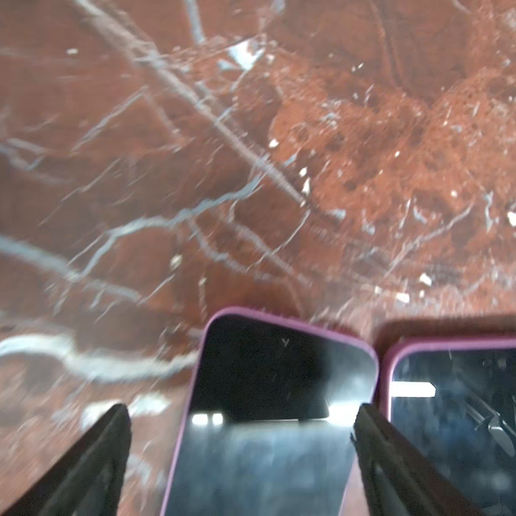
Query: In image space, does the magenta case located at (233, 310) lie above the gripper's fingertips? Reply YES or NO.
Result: YES.
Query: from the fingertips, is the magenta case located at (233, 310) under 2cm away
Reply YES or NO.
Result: NO.
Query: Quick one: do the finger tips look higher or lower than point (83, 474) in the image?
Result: Higher.
